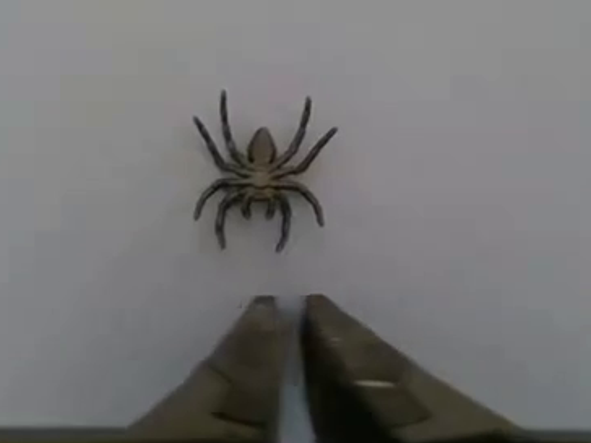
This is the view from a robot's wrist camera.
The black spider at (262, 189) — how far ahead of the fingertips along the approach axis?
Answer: 1.2 centimeters
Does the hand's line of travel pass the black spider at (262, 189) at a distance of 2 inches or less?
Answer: yes
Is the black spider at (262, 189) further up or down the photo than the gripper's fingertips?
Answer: up
